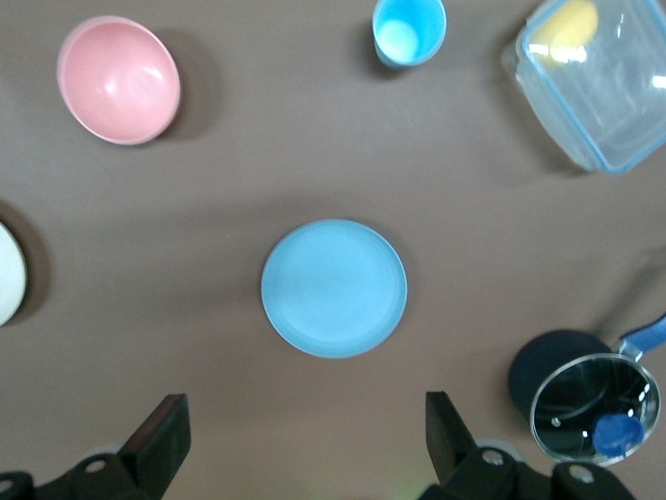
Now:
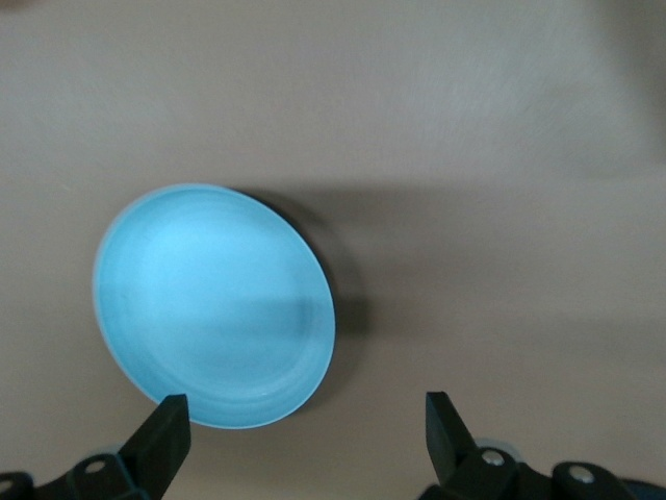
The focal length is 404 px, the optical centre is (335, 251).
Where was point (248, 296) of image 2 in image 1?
[352, 277]
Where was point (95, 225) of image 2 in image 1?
[249, 254]
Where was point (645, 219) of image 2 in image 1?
[544, 200]
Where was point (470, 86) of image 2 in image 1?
[457, 150]
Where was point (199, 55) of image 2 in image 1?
[312, 149]
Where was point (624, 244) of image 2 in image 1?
[538, 213]
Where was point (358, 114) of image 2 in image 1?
[403, 169]
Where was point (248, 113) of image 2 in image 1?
[343, 176]
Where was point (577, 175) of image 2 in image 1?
[512, 184]
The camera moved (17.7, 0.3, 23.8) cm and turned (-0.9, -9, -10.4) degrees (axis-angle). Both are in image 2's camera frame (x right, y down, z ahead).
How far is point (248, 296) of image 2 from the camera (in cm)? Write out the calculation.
Match in image 1: (352, 277)
Lens distortion: small
Corrected for the turn = (352, 277) rotated by (0.9, 9, 10.4) degrees = (412, 280)
Parallax in x = 412 − 248 = 164 px
Pixels from centre = 412 − 335 = 77 px
Depth = (focal length × move right − pixels from centre × move ahead) / parallax = (404 × 17.7 − 77 × 23.8) / 164 = (7150.8 − 1832.6) / 164 = 5318.2 / 164 = 32.4 cm
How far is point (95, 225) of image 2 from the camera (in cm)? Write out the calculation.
Match in image 1: (249, 254)
Lens distortion: small
Corrected for the turn = (249, 254) rotated by (0.9, 9, 10.4) degrees = (315, 238)
Parallax in x = 315 − 95 = 220 px
Pixels from centre = 315 − 335 = -20 px
Depth = (focal length × move right − pixels from centre × move ahead) / parallax = (404 × 17.7 − (-20) × 23.8) / 220 = (7150.8 − (-476)) / 220 = 7626.8 / 220 = 34.7 cm
